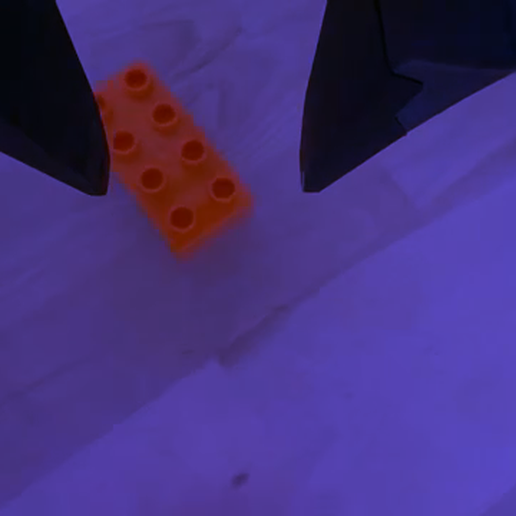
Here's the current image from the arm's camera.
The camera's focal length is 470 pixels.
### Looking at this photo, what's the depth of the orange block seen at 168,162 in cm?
It's roughly 15.0cm from the lens.

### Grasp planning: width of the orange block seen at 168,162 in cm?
I'd estimate 3.1cm.

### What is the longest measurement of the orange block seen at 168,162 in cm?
around 6.4cm

